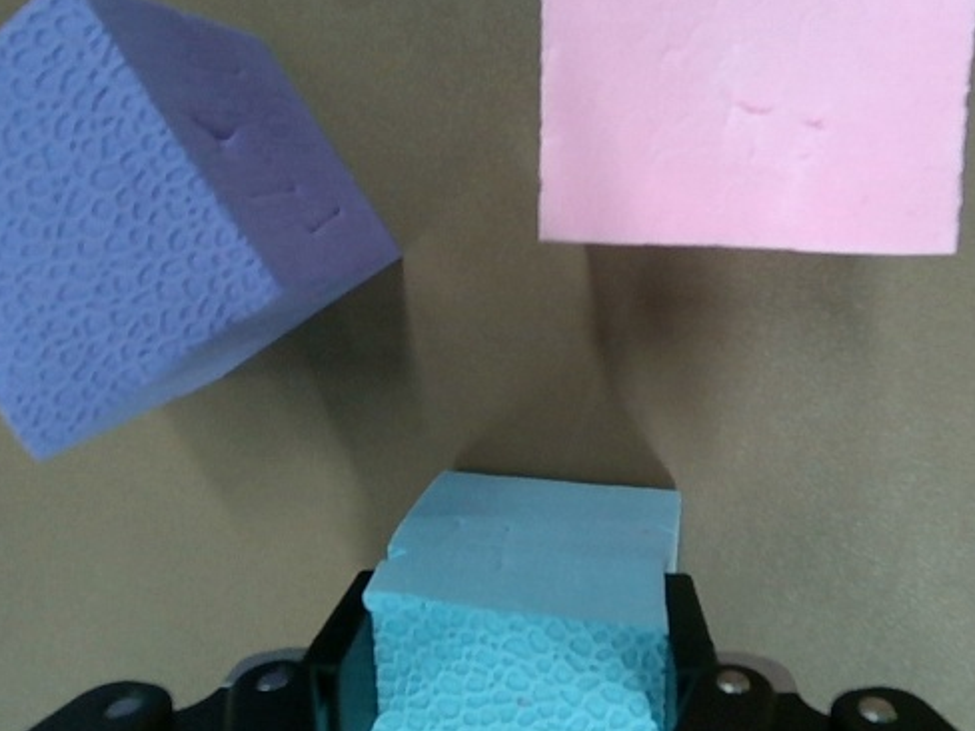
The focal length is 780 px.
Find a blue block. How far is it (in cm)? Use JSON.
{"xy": [146, 210], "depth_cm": 12.7}
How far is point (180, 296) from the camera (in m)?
0.129
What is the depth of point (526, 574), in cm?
14.6
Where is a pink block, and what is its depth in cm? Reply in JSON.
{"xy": [758, 20], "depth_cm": 11.0}
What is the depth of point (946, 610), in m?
0.187
